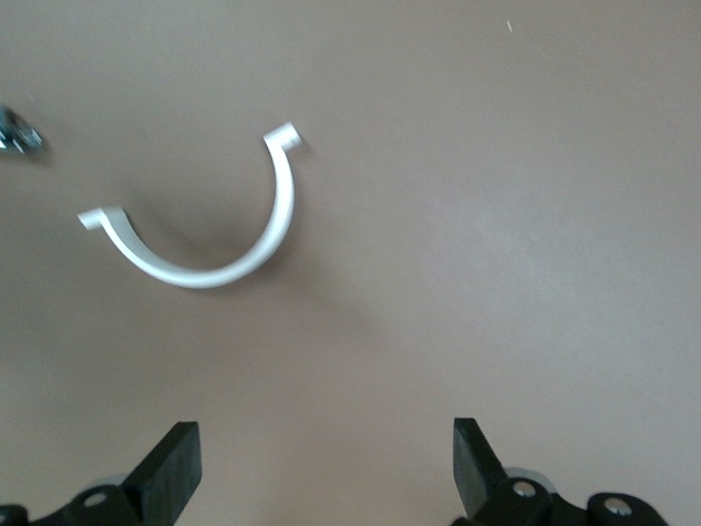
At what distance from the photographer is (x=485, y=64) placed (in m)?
0.352

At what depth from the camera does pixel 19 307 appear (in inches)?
15.43

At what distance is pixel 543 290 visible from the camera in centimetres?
37.2

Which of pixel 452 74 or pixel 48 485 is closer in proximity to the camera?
pixel 452 74

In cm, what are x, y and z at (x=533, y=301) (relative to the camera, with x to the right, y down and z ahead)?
(16.0, 3.4, 37.3)

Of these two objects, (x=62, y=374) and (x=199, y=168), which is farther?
(x=62, y=374)

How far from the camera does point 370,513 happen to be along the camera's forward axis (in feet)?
1.323

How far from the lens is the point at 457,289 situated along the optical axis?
0.375 meters

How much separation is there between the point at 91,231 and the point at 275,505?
1.000 feet

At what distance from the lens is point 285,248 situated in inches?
14.80

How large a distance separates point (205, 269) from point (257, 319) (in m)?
0.064

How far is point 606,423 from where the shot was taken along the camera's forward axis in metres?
0.384

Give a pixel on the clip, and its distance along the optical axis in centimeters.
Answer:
[207, 279], 36.1 centimeters

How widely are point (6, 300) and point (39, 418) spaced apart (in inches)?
4.52

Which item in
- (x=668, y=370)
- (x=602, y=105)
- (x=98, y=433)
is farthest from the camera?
(x=98, y=433)

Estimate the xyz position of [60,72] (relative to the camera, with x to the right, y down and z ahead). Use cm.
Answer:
(-24.6, -16.1, 36.5)

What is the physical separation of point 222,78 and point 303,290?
0.632 ft

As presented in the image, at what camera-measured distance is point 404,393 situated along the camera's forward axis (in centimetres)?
38.8
